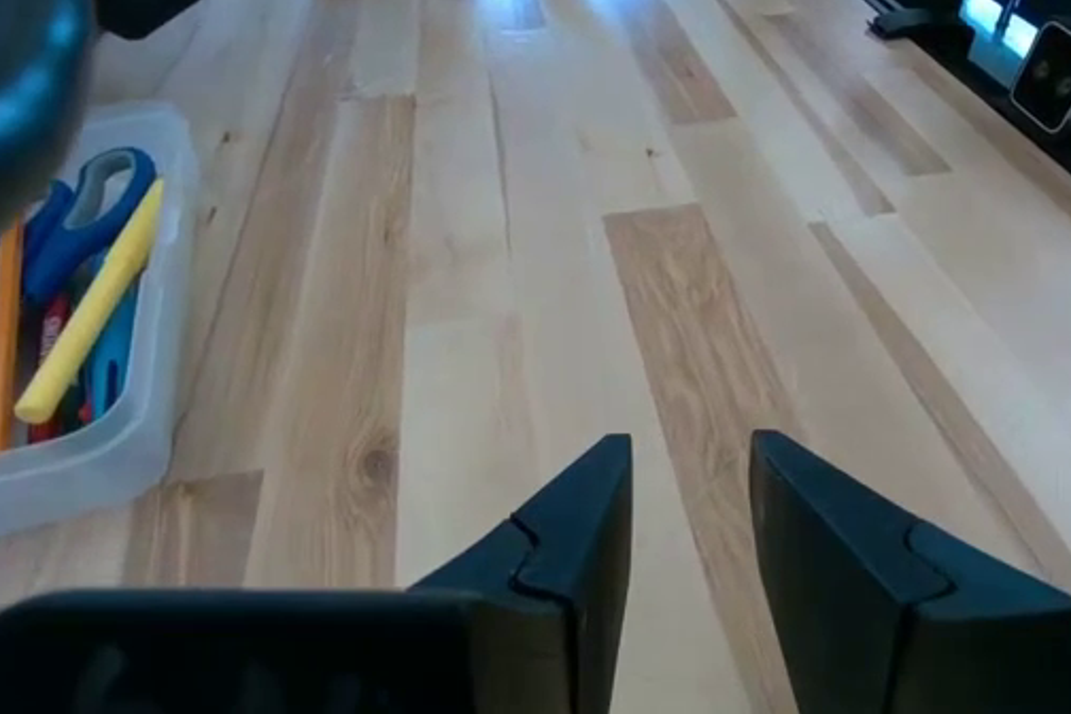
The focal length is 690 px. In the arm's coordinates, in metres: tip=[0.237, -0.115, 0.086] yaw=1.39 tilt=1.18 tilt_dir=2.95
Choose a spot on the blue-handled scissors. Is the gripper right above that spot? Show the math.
Blue-handled scissors: pixel (71, 230)
Spot straight below the gripper: (666, 699)
Gap right in the image ≈ -0.235 m
Gap up in the image ≈ 0.166 m
Image right, in the arm's axes = (cos(yaw), sin(yaw)) = (cos(1.39), sin(1.39)) = (0.180, 0.984)
Image up, in the arm's axes = (-sin(yaw), cos(yaw)) = (-0.984, 0.180)
Move = gap right × image right + gap up × image up = -0.235 × (0.180, 0.984) + 0.166 × (-0.984, 0.180) = (-0.206, -0.201) m
Target = tip + move = (0.237, -0.115) + (-0.206, -0.201) = (0.031, -0.316) m
Length of the move = √((-0.206)² + (-0.201)²) = 0.288 m
Lined up (within 0.02 m)? 0.288 ≥ 0.02, so no
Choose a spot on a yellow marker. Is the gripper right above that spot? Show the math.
Yellow marker: pixel (128, 253)
Spot straight below the gripper: (666, 699)
Gap right in the image ≈ -0.201 m
Gap up in the image ≈ 0.147 m
Image right, in the arm's axes = (cos(yaw), sin(yaw)) = (cos(1.39), sin(1.39)) = (0.180, 0.984)
Image up, in the arm's axes = (-sin(yaw), cos(yaw)) = (-0.984, 0.180)
Move = gap right × image right + gap up × image up = -0.201 × (0.180, 0.984) + 0.147 × (-0.984, 0.180) = (-0.181, -0.171) m
Target = tip + move = (0.237, -0.115) + (-0.181, -0.171) = (0.056, -0.286) m
Length of the move = √((-0.181)² + (-0.171)²) = 0.249 m
Lined up (within 0.02 m)? 0.249 ≥ 0.02, so no
